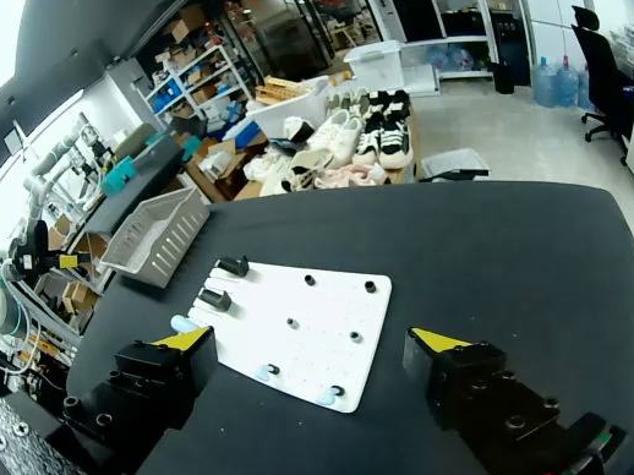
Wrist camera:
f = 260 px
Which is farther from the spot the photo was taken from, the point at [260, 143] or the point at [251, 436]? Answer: point at [260, 143]
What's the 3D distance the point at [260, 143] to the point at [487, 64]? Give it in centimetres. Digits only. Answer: 257
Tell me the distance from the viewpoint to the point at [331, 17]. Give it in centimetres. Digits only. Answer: 439
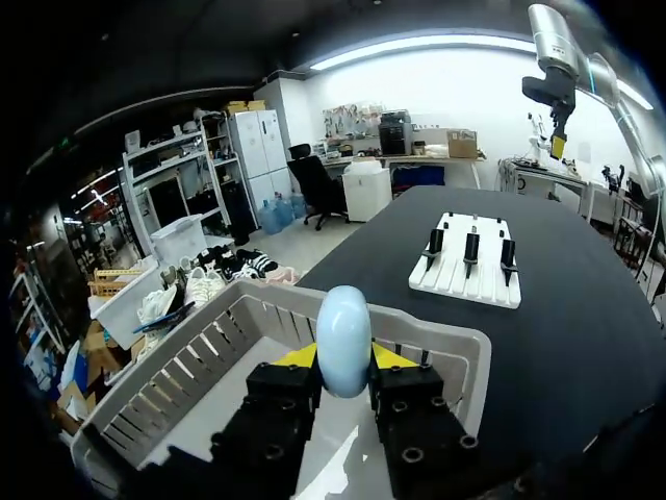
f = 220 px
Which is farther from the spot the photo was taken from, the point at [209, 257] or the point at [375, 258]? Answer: point at [209, 257]
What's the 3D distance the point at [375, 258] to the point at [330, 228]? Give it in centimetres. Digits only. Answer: 239
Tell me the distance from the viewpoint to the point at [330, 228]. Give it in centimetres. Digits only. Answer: 271
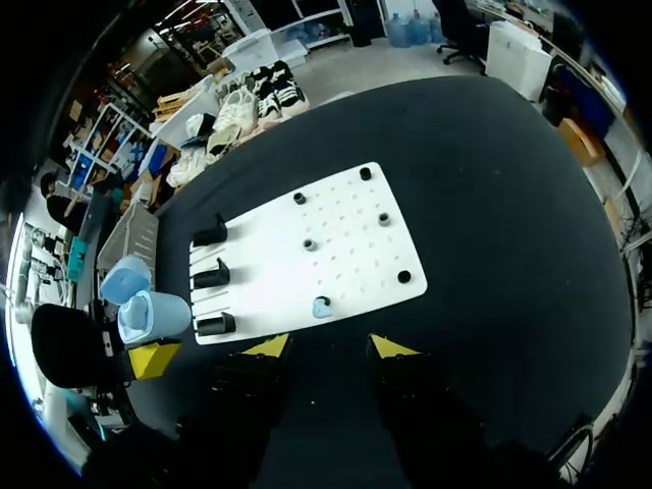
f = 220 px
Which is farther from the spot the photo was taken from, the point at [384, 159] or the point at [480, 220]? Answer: point at [384, 159]
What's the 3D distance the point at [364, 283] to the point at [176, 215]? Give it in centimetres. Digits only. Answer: 38
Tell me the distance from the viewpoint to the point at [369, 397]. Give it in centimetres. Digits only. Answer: 18
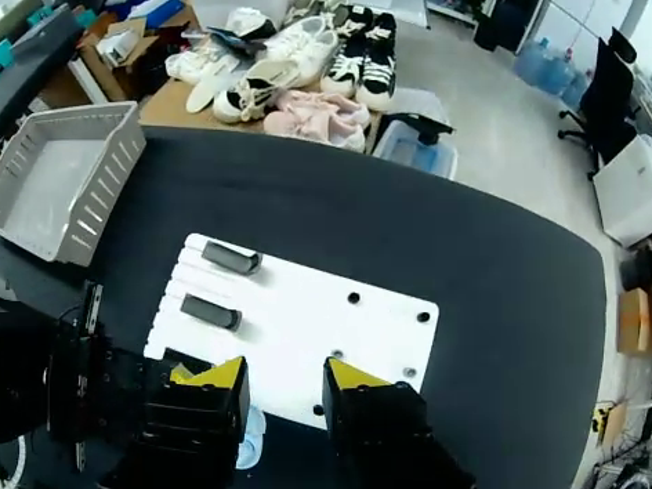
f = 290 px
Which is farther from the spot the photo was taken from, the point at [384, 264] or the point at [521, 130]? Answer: point at [521, 130]
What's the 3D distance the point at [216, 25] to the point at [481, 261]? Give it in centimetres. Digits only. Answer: 114
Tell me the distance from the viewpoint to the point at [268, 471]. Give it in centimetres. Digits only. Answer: 24
